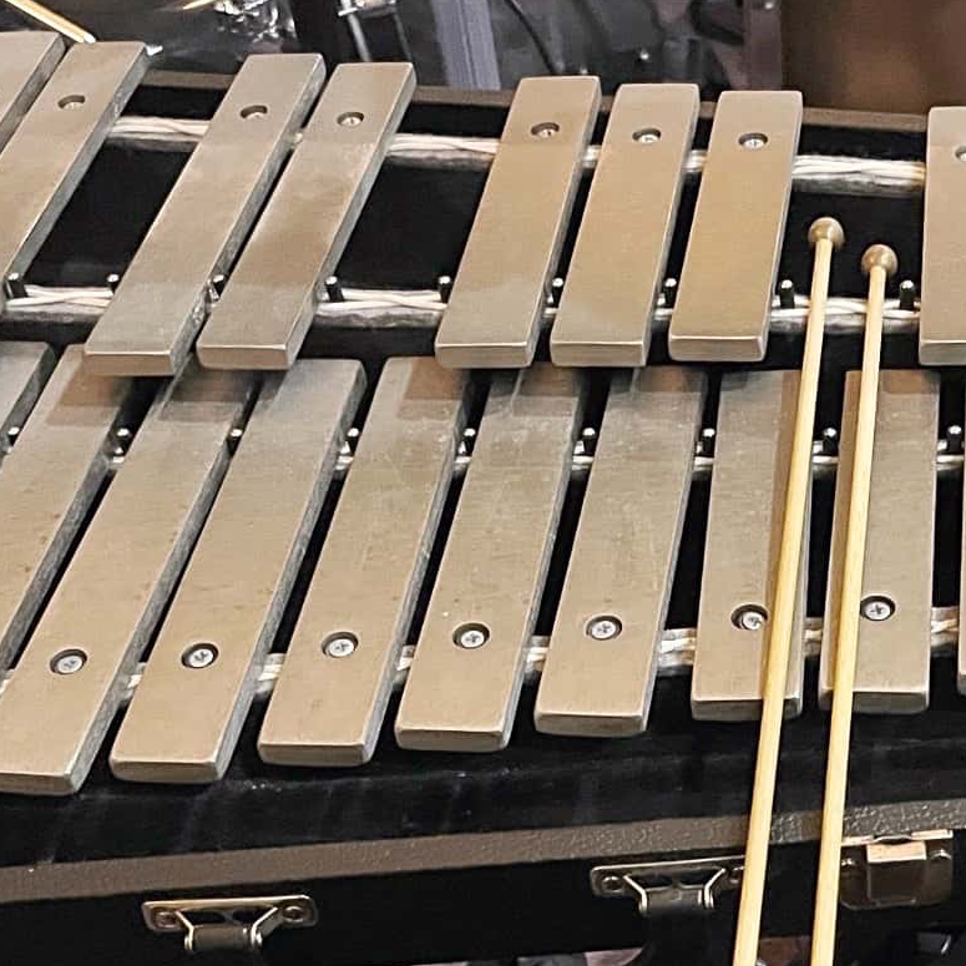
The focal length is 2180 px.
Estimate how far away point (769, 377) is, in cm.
81.0
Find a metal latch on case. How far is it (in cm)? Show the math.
Location: (227, 919)
Edge pixels: (146, 924), (319, 914)
Size in pixels = sqrt((319 - 146)**2 + (924 - 914)**2) = 173 px
True size ~ 5.7 cm
Depth = focal length * true size / size in pixels = 2180 * 5.7 / 173 = 71.8 cm
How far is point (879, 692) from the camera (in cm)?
71.4
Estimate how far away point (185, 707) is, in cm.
72.4
